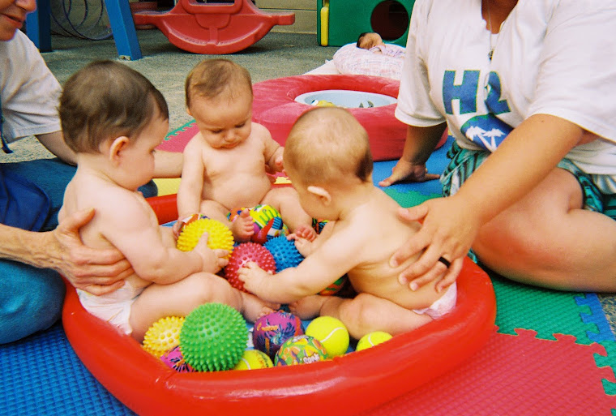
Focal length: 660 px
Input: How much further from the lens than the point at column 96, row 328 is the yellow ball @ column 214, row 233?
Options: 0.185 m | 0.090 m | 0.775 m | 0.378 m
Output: 0.185 m
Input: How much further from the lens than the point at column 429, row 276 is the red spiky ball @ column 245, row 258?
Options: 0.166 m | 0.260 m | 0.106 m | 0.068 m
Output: 0.166 m
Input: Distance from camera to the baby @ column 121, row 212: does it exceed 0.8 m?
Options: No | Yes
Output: Yes
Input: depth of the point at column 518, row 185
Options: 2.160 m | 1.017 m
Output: 1.017 m
